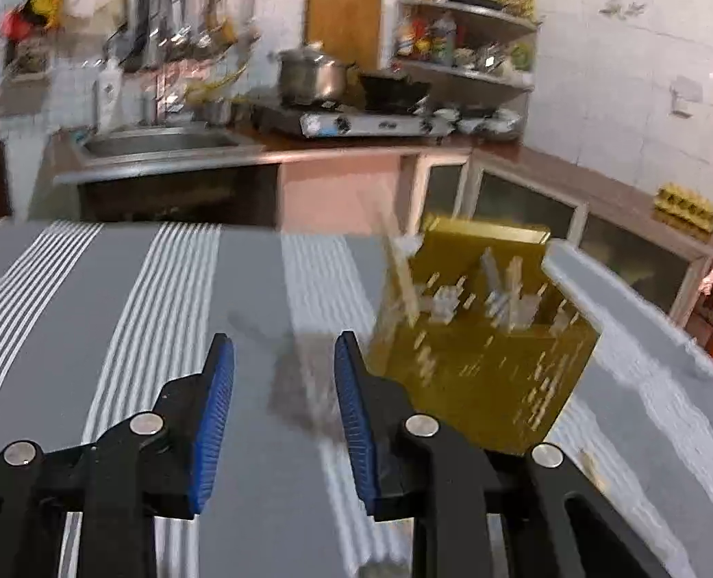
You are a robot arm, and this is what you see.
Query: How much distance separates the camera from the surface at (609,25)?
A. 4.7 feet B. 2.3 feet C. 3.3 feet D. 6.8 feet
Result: A
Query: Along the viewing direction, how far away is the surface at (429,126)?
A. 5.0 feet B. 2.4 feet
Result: A
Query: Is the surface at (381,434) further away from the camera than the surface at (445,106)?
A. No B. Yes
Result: A
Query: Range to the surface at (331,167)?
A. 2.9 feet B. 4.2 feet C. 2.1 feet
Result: B
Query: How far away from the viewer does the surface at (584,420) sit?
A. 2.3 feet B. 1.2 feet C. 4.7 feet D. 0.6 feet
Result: B
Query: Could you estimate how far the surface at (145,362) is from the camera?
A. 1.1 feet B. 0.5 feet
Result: A
